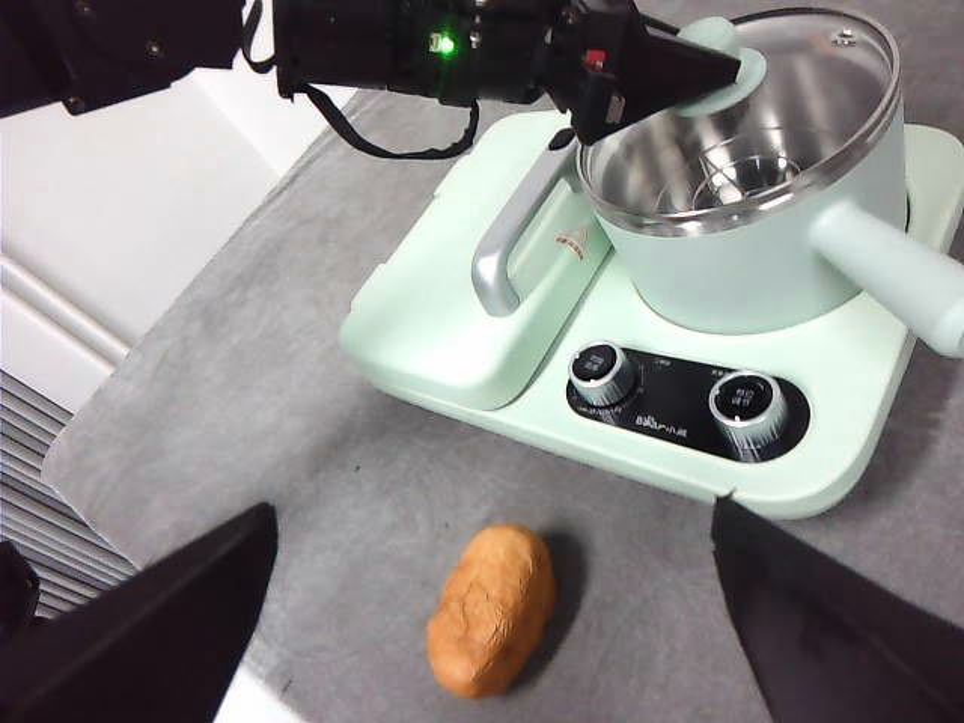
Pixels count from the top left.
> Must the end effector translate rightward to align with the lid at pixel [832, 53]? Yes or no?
yes
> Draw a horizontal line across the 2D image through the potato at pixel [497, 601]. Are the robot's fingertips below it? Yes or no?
no
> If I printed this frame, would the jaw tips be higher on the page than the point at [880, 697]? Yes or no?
yes
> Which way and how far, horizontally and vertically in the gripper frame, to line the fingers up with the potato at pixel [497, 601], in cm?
right 0.1 cm; down 17.6 cm
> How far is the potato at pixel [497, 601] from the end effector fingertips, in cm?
25.4 cm
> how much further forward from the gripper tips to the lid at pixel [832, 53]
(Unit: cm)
25.8 cm
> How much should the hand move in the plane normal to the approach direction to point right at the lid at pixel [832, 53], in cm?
right 16.4 cm; up 9.1 cm
